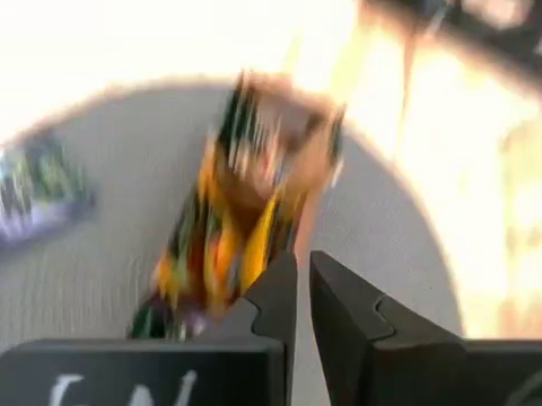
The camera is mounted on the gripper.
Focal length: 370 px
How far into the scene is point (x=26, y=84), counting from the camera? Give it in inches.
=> 10 inches
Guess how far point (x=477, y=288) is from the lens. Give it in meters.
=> 0.32 meters
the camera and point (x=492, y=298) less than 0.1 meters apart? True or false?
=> False
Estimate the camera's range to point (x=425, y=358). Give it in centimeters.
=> 4 centimeters
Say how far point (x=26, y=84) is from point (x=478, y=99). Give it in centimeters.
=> 48 centimeters
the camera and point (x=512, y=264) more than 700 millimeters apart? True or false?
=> False
